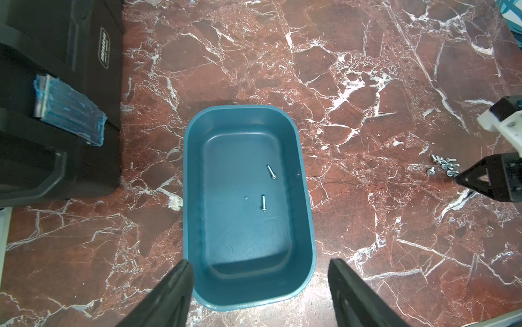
[request] Quick one: is the storage box under 0.3 meters wide? (yes/no)
[reply] yes
[request] Judging from the image, how far is the storage box at (x=248, y=299) from the black moulded-plastic toolbox at (x=56, y=158)? A rough figure will do.
[reply] 0.25 meters
